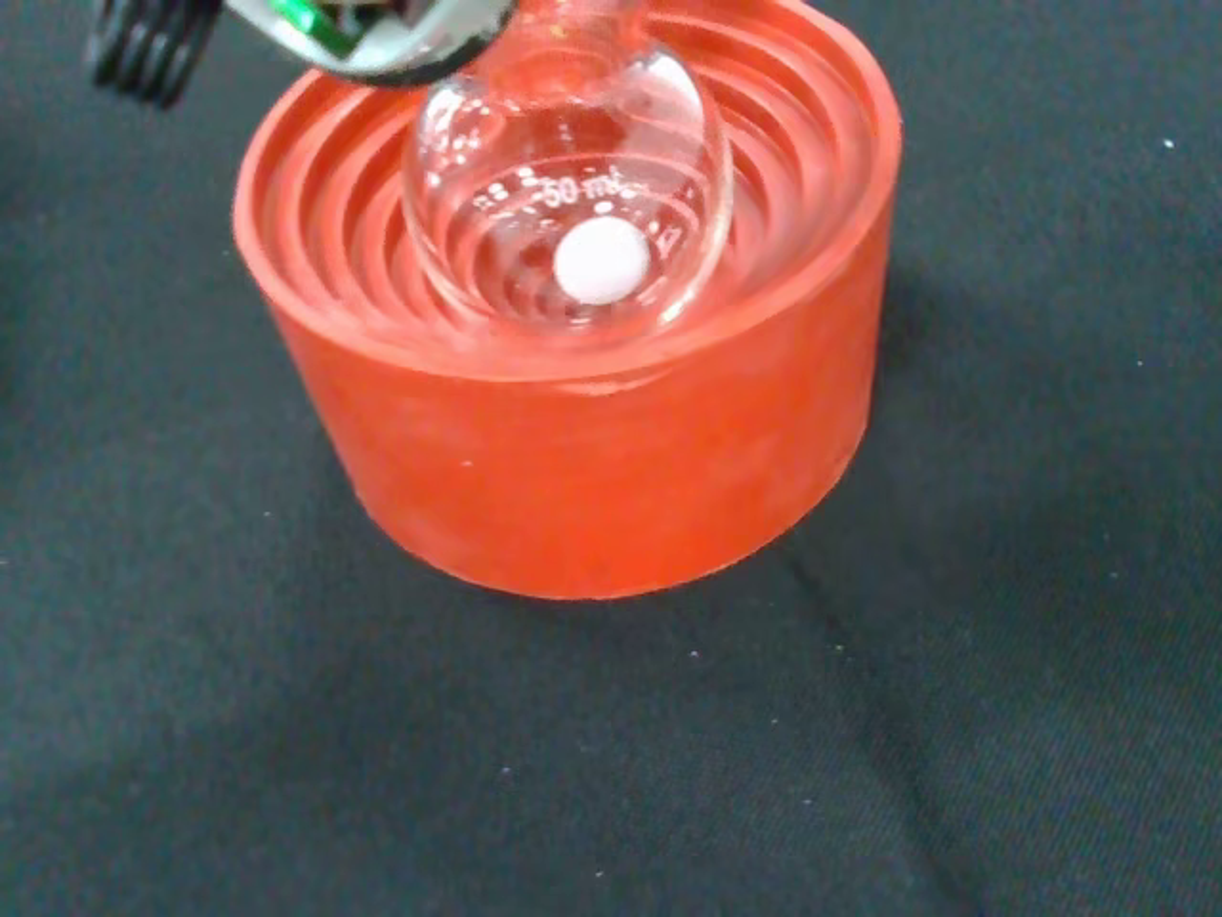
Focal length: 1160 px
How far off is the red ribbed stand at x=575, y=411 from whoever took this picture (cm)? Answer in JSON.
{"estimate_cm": 14.5}

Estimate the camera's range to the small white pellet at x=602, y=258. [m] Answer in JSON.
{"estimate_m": 0.156}

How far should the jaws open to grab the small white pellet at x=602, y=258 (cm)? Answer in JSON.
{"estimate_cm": 1.3}

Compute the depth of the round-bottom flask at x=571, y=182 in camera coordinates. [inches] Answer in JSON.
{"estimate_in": 6.1}

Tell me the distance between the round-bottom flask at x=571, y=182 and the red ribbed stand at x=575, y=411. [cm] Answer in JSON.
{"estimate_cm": 3.3}

